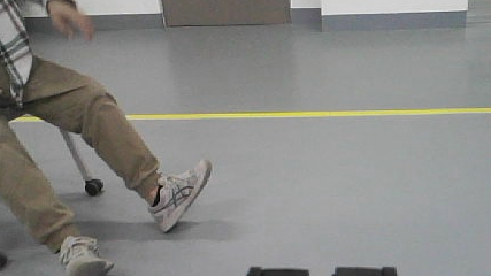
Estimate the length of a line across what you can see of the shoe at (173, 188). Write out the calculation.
Physical size ≈ 12.5 cm
Endpoints: (159, 177), (192, 202)
Size in the image = √((192 − 159)² + (202 − 177)²) = 41 px
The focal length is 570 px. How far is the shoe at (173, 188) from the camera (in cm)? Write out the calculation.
Distance = focal length × physical size ÷ size in the image = 570 × 12.5 ÷ 41 = 173.8 cm
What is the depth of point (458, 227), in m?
1.73
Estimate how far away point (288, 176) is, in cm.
207.6
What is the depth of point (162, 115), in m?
2.67
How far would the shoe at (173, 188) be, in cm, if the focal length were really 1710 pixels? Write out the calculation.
Distance = focal length × physical size ÷ size in the image = 1710 × 12.5 ÷ 41 = 521.3 cm
